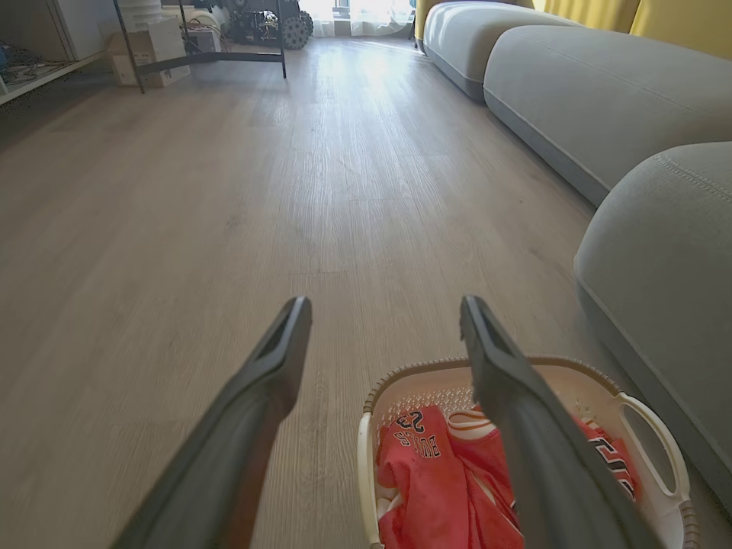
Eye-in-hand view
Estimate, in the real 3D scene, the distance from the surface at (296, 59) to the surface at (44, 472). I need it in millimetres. Approximately 2751 millimeters.
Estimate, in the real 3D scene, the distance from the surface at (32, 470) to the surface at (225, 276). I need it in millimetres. Approximately 424 millimeters.
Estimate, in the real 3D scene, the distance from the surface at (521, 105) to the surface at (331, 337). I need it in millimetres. Approximately 1108 millimeters.
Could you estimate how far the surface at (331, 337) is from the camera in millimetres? Approximately 683 millimeters.
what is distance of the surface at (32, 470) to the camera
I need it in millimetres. Approximately 519 millimeters.
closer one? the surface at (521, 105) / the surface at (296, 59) The surface at (521, 105).
